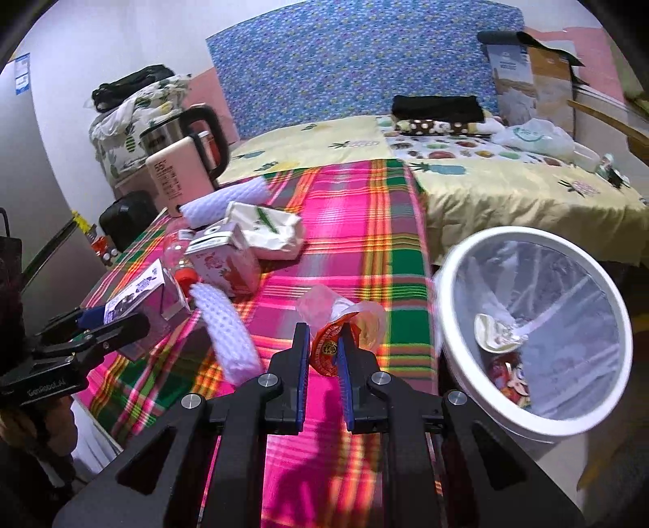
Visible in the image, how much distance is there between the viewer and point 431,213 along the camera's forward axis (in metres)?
0.52

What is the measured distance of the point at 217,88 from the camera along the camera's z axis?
120.2 centimetres

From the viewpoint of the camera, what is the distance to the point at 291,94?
47.65 inches

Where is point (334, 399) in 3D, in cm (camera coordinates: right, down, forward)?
(1.2, 9.0, 15.7)

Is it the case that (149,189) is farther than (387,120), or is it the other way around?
(387,120)

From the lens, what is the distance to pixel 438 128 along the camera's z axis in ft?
2.76

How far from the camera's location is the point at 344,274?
24.8 centimetres

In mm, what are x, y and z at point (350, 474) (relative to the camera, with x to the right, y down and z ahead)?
(20, 126, 114)

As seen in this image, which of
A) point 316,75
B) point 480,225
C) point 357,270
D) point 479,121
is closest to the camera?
point 357,270

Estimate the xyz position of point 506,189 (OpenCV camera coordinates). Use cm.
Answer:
(45.7, -19.2, 45.3)

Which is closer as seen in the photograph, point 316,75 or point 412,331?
point 412,331

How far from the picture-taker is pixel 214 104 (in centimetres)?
125.8

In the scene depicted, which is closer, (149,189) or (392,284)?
(392,284)

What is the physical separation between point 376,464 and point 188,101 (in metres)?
1.60

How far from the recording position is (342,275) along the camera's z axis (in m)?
0.25

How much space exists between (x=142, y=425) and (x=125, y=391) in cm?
5.4

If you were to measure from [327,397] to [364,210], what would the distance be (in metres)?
0.25

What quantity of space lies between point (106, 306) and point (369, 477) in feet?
0.80

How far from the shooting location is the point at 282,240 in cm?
26.2

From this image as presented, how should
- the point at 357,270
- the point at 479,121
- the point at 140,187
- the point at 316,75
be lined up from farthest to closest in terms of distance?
the point at 316,75, the point at 140,187, the point at 479,121, the point at 357,270

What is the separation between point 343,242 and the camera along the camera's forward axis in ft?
0.95

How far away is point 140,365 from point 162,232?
332mm

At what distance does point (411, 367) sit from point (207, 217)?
263 mm
